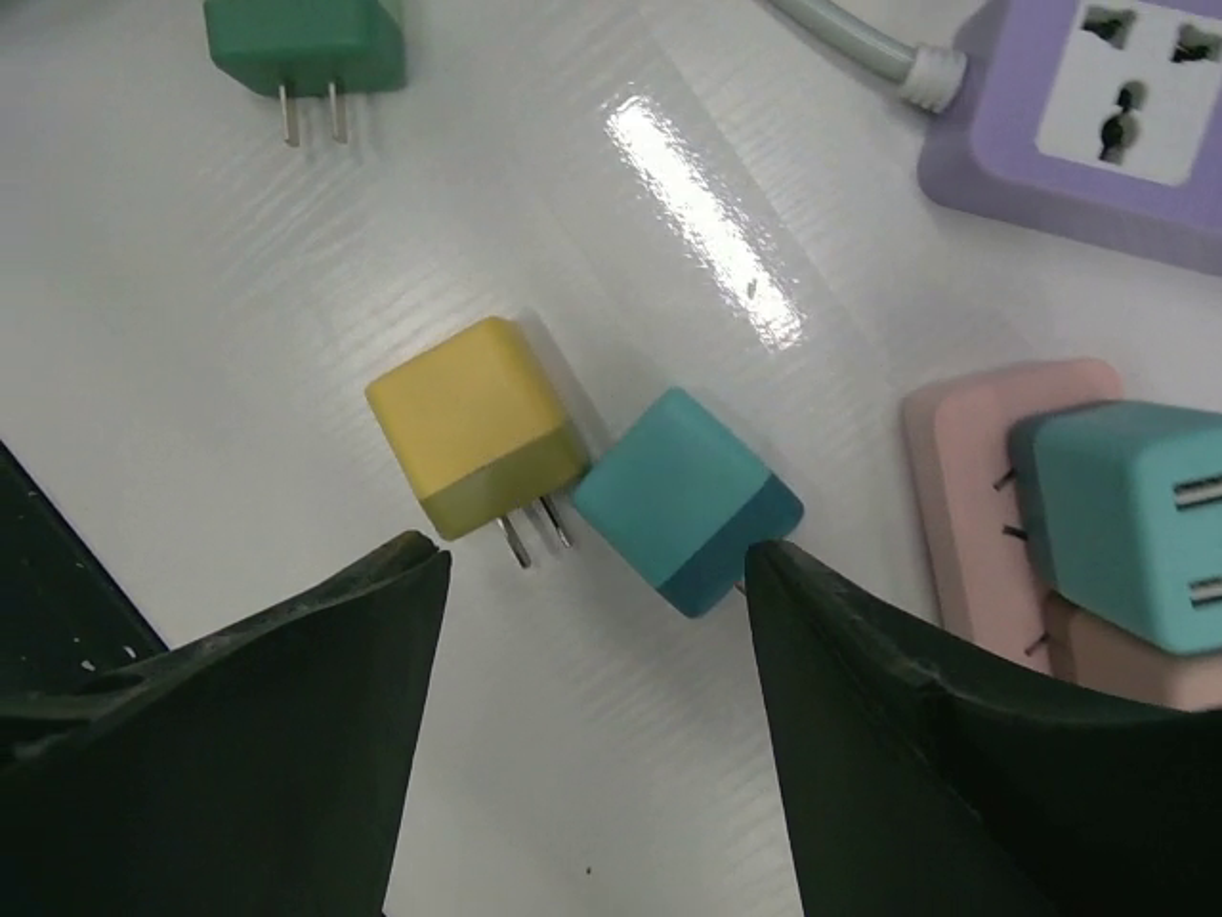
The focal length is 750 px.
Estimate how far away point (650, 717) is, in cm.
21.8
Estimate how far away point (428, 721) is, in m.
0.222
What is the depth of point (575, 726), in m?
0.219
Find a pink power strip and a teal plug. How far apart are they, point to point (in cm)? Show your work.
Pink power strip: at (957, 421), depth ≈ 17.3 cm
Teal plug: at (1117, 476), depth ≈ 13.3 cm
Offset across the image ≈ 1.5 cm
Depth offset = 17.3 - 13.3 = 4.0 cm
Total distance = sqrt(offset across the image^2 + depth offset^2) = sqrt(1.5^2 + 4.0^2) = 4.3 cm
